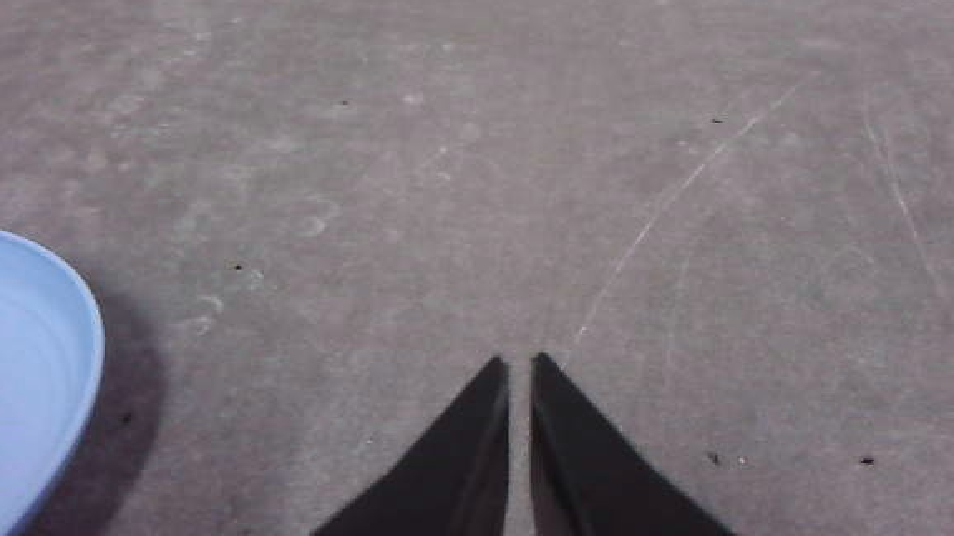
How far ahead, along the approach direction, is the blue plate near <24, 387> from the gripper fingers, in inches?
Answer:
4.3
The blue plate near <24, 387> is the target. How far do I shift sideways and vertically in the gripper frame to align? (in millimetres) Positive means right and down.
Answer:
(-166, 77)
